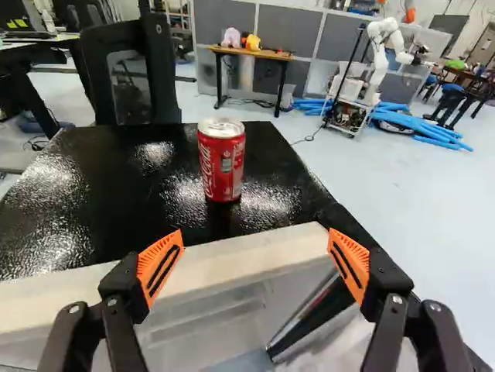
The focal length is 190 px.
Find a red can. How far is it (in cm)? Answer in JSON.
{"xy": [222, 135], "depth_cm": 20.6}
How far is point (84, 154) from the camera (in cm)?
32.7
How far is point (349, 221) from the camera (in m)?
0.253
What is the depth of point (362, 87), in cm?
226.2
